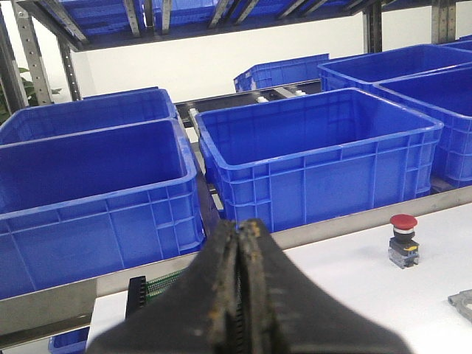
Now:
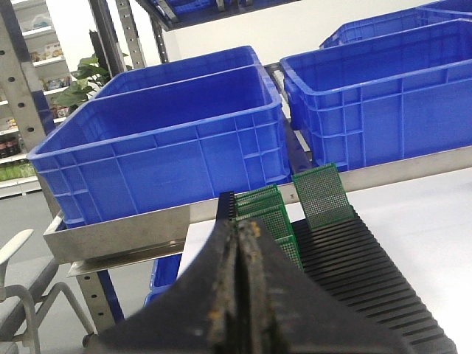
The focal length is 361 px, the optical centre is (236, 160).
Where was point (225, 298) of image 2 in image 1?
on the gripper
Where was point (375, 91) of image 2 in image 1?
[282, 166]
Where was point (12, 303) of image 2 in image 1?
out of view
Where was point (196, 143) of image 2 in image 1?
[106, 216]
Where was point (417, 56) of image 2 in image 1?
[317, 117]
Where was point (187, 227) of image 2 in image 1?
[94, 301]
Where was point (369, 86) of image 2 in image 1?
[276, 162]
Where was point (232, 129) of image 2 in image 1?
[145, 201]
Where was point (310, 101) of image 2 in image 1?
[224, 171]
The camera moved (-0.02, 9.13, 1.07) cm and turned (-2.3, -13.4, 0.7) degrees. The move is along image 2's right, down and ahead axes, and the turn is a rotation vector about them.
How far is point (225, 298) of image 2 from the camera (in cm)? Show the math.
In image 1: it moves with the camera, so can't triangulate
Depth ~ 7.4 cm
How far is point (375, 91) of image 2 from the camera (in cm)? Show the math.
In image 1: (282, 166)
Lens distortion: small
Corrected for the turn = (282, 166) rotated by (2.3, 13.4, -0.7) degrees = (372, 150)
Shift in y = 150 - 91 = 59 px
Pixels from centre = 150 - 160 = -10 px
Depth = (focal length * move down - pixels from centre * move ahead) / shift = (361 * 9.13 - (-10) * 1.07) / 59 = (3295.93 - (-10.7)) / 59 = 3306.63 / 59 = 56.0 cm
